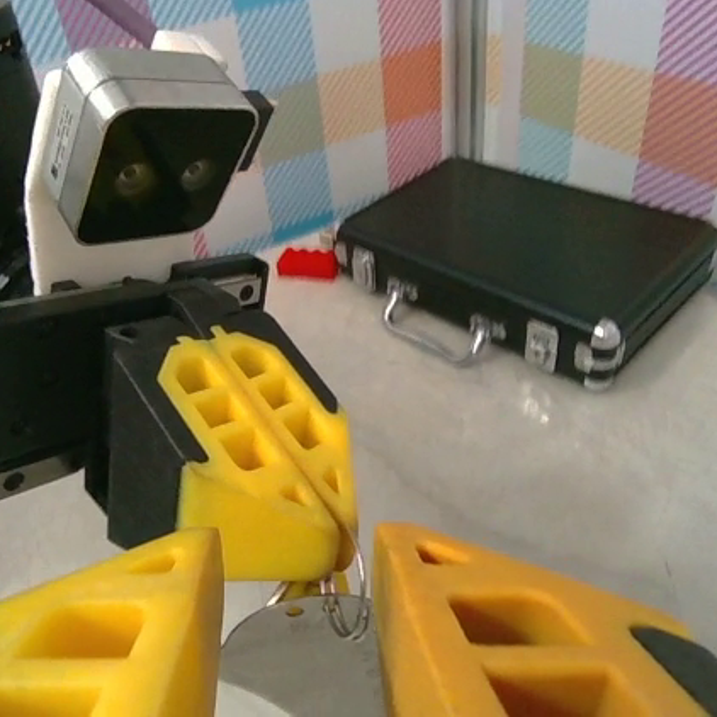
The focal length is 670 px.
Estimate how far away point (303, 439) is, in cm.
17.0
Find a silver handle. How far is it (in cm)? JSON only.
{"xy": [396, 291], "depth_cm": 63.7}
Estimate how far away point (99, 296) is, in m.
0.179
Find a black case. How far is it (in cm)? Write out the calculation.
Location: (561, 274)
Opposite edges: (338, 230), (670, 314)
Size in the image = √((670 − 338)² + (314 − 230)²) = 342 px
Actual size ≈ 30.3 cm
Depth = focal length × actual size / size in the image = 670 × 30.3 / 342 = 59.4 cm
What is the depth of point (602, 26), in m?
0.661
